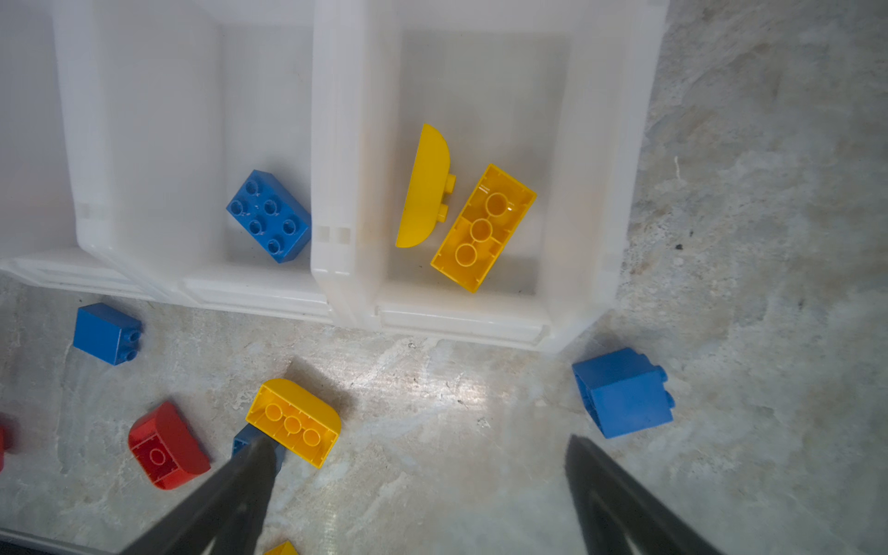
Q1. Could you estimate how far the blue lego @ (627, 399) is from the fingertips of the gripper (centimeters)?
A1. 14.6 centimetres

Q2. With 5.9 centimetres more along my pointing direction, would I still be short of the small blue studded plastic brick @ (106, 330)? Return a boolean.
A2. true

Q3. how much do we shift the wrist sideways to center the fingers on the small blue studded plastic brick @ (106, 330)
(Unit: centimeters)
A3. left 24.6 centimetres

